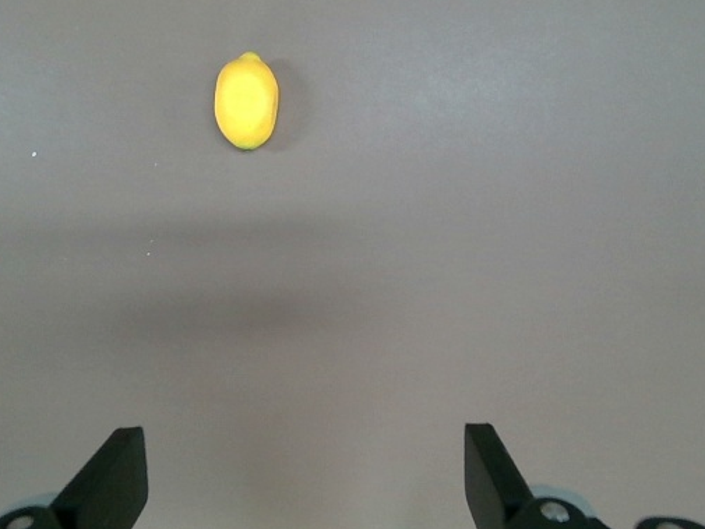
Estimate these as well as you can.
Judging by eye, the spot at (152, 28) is 525 millimeters from the camera.
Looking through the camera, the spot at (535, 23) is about 522 millimeters away.
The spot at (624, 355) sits 595 millimeters from the camera.
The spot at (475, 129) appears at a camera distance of 544 millimeters.
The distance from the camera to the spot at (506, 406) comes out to 610 millimeters.
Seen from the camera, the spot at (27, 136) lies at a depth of 549 millimeters.
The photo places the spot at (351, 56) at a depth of 530 millimeters.
